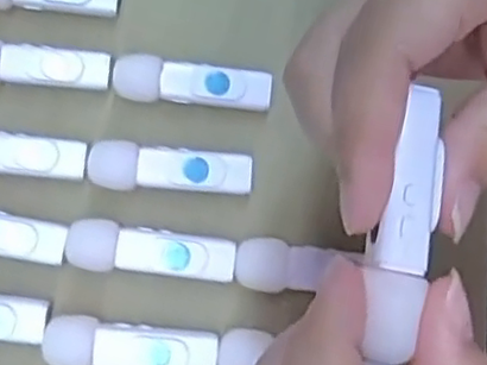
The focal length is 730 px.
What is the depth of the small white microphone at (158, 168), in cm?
29.2
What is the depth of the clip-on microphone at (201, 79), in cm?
30.3
